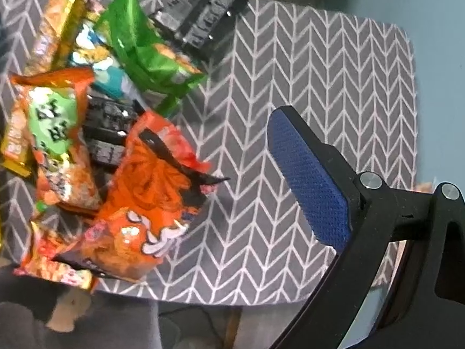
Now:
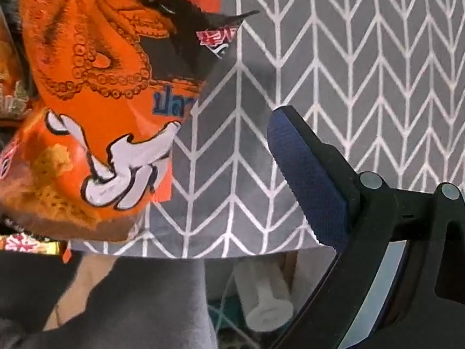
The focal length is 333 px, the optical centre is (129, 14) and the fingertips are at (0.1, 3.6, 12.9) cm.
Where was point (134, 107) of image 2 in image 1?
[173, 216]
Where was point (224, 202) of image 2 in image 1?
[192, 269]
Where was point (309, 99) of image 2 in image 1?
[250, 219]
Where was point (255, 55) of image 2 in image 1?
[224, 192]
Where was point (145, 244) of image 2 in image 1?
[141, 288]
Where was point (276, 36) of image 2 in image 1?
[238, 183]
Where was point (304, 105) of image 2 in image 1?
[247, 222]
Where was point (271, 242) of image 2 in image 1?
[217, 296]
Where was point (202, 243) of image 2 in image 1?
[176, 291]
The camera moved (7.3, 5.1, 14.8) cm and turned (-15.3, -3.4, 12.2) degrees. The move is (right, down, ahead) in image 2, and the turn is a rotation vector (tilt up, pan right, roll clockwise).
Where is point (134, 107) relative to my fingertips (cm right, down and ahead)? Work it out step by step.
Match in image 1: (173, 216)
Lens distortion: too large to triangulate
Depth by eye: about 13.5 cm
Right of the camera = (x - centre x) * depth / focal length = (134 - 129) * 13.5 / 333 = 0.2 cm
Down from the camera = (y - centre y) * depth / focal length = (107 - 14) * 13.5 / 333 = 3.8 cm
Offset = (right, down, depth) - fingertips = (0.2, 3.8, 13.5) - (0.1, 3.6, 12.9) = (0.1, 0.2, 0.6) cm
Between the fingers? maybe
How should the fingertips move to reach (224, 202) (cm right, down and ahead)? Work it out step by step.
Match in image 1: (192, 269)
Lens distortion: too large to triangulate
Depth by eye: about 18.2 cm
Right of the camera: about 6.1 cm
Down from the camera: about 12.0 cm
Offset = (right, down, depth) - fingertips = (6.1, 12.0, 18.2) - (0.1, 3.6, 12.9) = (6.0, 8.4, 5.3) cm
Between the fingers? no
